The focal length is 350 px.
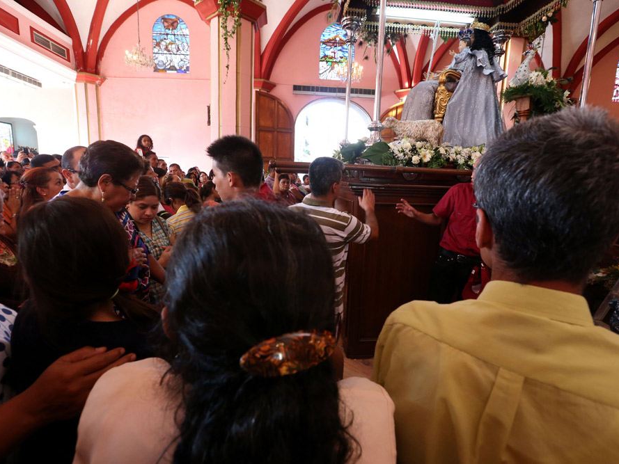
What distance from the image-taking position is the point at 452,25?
4318 mm

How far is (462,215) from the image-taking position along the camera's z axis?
2.56 meters

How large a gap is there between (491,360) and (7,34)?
10534 mm

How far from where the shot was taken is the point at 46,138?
11.0 metres

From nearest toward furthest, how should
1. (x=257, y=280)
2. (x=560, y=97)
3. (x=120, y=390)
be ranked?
(x=257, y=280) → (x=120, y=390) → (x=560, y=97)

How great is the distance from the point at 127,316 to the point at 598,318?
8.99ft

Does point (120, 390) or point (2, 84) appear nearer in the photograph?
point (120, 390)

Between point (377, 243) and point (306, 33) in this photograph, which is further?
point (306, 33)

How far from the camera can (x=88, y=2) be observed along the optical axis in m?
9.74

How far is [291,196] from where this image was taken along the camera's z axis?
20.6ft

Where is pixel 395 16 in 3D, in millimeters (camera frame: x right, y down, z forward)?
(1021, -2580, 4134)

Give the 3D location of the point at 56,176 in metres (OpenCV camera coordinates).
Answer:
(-1.87, -0.41, 2.53)

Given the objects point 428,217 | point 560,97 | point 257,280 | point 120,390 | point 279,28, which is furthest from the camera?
point 279,28

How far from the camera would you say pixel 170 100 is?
1105cm

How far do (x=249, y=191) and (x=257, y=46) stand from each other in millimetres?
10693

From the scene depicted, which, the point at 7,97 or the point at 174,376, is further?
the point at 7,97

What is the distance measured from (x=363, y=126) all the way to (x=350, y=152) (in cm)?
1065

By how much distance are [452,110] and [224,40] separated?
3464 mm

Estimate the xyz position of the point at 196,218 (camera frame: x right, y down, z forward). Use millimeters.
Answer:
(-210, -26, 636)

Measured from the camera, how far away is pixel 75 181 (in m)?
2.53

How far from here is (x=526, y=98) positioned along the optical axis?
130 inches

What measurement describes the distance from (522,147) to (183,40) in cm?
1255

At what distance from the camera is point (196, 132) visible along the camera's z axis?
1128cm
